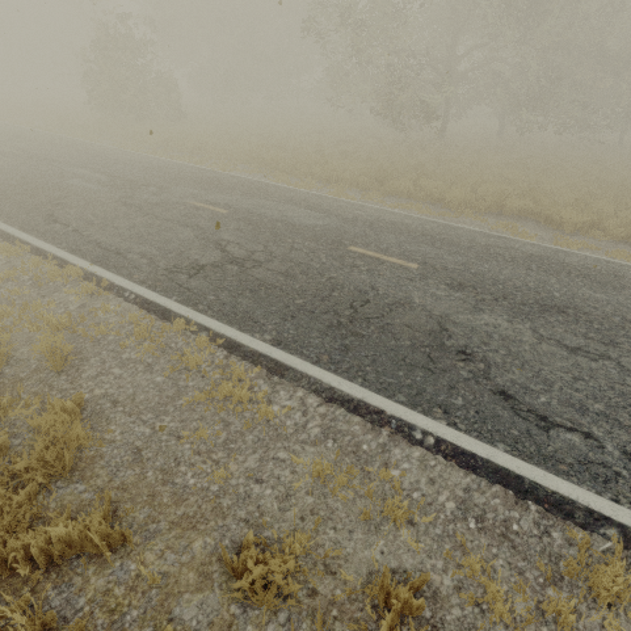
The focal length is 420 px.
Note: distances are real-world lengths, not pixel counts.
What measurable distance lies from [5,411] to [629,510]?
6.16m

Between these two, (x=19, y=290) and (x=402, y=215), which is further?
(x=402, y=215)

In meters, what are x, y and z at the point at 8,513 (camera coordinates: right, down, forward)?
(-2.51, 1.61, 3.63)

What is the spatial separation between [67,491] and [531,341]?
18.7 ft

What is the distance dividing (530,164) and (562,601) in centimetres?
1974

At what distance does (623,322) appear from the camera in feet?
20.9

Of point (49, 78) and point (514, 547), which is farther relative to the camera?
point (49, 78)

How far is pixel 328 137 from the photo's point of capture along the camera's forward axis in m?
23.6

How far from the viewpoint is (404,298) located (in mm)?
6763

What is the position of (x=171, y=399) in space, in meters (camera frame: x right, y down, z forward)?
(-1.65, 0.95, 4.95)

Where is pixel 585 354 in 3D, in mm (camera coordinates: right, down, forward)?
(3663, 518, 5589)

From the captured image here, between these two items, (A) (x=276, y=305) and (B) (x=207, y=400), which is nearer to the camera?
(B) (x=207, y=400)

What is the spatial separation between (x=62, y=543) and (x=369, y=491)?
2466 millimetres

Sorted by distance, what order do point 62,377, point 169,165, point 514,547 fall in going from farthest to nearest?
point 169,165 → point 62,377 → point 514,547

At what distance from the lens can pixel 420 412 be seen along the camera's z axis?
15.3 feet

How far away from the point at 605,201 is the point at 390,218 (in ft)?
24.5

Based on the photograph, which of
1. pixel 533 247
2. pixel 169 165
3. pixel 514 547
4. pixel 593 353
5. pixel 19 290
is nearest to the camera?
pixel 514 547

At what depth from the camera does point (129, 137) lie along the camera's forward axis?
20606mm

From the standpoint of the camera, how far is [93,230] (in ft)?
29.2

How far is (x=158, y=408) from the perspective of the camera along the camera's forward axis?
481cm

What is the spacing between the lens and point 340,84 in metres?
24.0

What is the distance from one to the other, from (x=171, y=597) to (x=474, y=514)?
2.56 m

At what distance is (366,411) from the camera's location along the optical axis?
4755 mm
